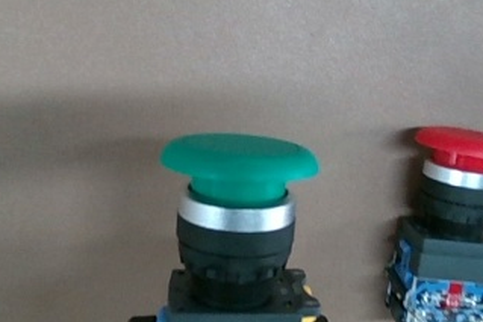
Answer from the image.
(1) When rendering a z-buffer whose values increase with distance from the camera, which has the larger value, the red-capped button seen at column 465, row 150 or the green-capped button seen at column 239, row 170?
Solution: the red-capped button
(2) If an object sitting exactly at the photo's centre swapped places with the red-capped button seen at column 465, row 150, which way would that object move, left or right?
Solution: right
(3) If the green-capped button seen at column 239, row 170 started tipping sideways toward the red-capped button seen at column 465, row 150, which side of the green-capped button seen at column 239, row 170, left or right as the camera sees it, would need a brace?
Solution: right
